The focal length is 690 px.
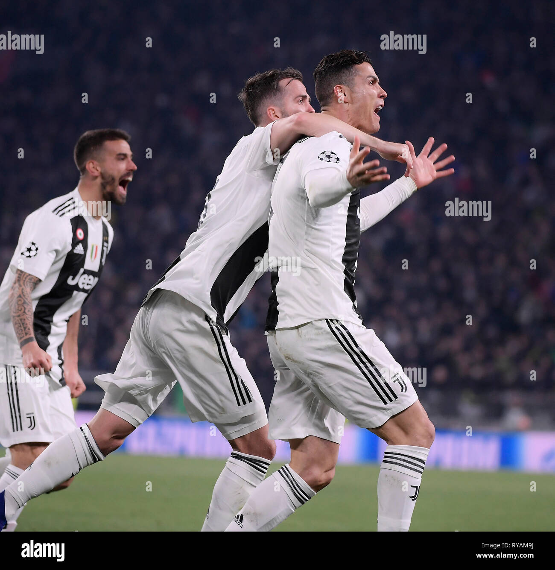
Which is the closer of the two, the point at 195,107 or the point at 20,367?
the point at 20,367

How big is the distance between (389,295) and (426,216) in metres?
2.33

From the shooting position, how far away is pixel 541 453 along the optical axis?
8407mm

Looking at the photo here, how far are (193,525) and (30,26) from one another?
17379 millimetres

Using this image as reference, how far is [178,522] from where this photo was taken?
450 cm

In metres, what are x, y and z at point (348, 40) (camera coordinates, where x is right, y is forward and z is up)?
(1.70, 16.75, 5.89)

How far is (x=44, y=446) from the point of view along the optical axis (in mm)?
4055

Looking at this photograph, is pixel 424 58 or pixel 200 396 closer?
pixel 200 396

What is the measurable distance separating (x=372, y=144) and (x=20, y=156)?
46.5ft

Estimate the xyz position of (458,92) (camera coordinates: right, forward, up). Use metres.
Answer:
(4.10, 15.73, 4.36)

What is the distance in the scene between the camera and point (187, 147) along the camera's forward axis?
645 inches

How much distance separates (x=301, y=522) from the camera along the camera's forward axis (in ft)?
15.4

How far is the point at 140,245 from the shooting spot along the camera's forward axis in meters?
14.6

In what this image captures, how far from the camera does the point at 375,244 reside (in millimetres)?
14406

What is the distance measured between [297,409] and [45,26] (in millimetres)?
18112

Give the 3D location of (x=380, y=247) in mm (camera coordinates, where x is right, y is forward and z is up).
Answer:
(2119, 14336, 775)

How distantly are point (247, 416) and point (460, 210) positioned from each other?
11.8 meters

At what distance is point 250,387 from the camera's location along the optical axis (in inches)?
126

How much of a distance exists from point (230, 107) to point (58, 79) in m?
4.74

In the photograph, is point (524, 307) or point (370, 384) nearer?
point (370, 384)

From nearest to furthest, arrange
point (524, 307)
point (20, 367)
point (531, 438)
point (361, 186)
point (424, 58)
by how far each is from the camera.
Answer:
point (361, 186)
point (20, 367)
point (531, 438)
point (524, 307)
point (424, 58)

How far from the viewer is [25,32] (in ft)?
60.9

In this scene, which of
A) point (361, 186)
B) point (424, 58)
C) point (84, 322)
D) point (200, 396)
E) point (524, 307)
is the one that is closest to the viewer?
point (361, 186)
